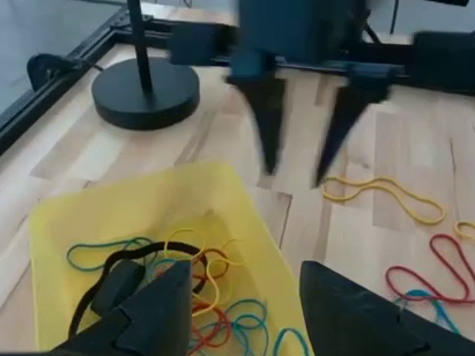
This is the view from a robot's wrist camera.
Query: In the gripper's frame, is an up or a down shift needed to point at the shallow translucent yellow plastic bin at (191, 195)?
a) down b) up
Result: a) down
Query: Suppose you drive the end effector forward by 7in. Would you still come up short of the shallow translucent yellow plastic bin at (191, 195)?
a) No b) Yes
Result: b) Yes
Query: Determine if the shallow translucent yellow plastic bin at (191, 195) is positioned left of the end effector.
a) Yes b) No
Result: a) Yes
